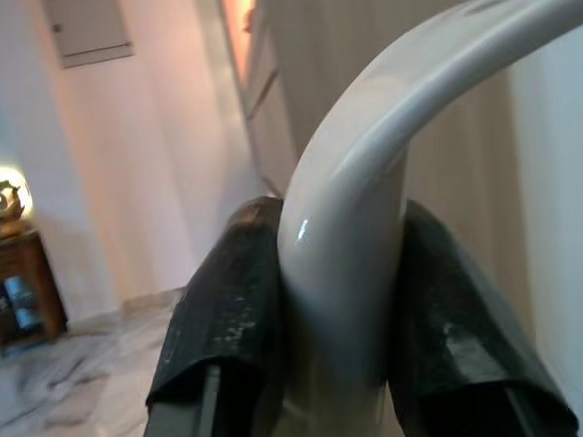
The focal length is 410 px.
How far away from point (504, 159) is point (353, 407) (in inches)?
33.77

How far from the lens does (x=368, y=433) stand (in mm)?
77

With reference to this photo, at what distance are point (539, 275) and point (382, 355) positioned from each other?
2.983 ft

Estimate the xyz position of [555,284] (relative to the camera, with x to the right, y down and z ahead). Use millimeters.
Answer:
(509, 128, 793)

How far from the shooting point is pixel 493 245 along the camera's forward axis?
0.849 m

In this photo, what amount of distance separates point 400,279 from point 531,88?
83.9 cm

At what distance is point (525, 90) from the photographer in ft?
2.489

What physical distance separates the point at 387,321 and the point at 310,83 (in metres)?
0.794

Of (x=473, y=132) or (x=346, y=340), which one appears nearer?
(x=346, y=340)

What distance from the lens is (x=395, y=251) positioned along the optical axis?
2.47 inches

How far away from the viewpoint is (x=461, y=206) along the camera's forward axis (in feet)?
2.688

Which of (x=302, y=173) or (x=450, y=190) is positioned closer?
(x=302, y=173)

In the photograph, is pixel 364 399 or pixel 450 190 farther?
pixel 450 190

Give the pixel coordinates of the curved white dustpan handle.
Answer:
(361, 166)

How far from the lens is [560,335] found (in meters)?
0.811

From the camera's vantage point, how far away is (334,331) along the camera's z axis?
6.5cm

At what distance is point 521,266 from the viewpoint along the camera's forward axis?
868 mm

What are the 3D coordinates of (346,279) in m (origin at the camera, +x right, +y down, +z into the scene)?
(0.008, 0.009, 0.062)
